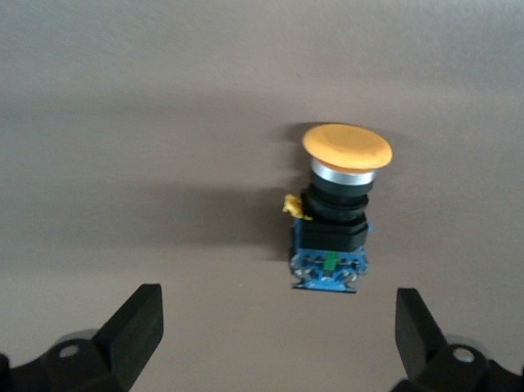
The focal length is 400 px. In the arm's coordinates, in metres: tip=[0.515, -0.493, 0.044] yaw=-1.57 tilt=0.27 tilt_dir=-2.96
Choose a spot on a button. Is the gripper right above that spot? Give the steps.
Button: pixel (335, 218)
Going straight down, the gripper lands at: (280, 243)
Offset right in the image ≈ 0.026 m
Offset up in the image ≈ 0.029 m
Image right, in the arm's axes = (cos(yaw), sin(yaw)) = (cos(-1.57), sin(-1.57)) = (0.001, -1.000)
Image up, in the arm's axes = (-sin(yaw), cos(yaw)) = (1.000, 0.001)
Move = offset right × image right + offset up × image up = 0.026 × (0.001, -1.000) + 0.029 × (1.000, 0.001) = (0.029, -0.026) m
Goal = tip + move = (0.515, -0.493) + (0.029, -0.026) = (0.544, -0.519) m
Length of the move = √(0.029² + (-0.026)²) = 0.039 m
Lined up (within 0.02 m)? 0.039 ≥ 0.02, so no
